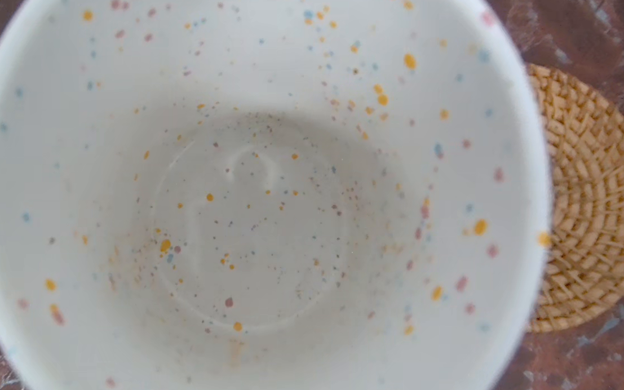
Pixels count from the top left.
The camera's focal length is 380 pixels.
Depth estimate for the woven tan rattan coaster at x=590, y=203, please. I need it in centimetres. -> 18.3
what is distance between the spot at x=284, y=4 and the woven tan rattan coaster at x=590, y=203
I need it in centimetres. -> 16.2
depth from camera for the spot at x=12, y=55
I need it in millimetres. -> 53
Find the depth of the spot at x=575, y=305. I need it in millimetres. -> 177
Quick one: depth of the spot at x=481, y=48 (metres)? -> 0.068
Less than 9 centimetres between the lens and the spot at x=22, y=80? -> yes
